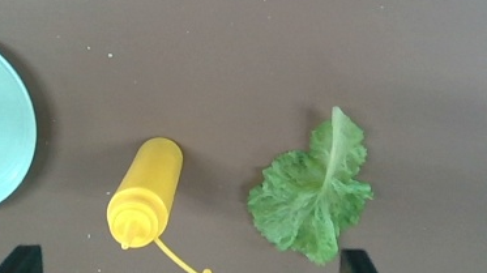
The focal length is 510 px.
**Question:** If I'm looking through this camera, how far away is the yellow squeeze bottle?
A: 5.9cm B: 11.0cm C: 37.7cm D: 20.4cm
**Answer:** C

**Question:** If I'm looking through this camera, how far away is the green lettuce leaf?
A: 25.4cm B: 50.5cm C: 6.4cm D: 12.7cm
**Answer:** B

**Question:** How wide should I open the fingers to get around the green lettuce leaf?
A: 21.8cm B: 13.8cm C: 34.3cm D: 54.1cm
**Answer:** B

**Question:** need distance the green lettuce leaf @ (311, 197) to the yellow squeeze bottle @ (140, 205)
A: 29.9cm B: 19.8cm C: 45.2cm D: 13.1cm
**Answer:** B

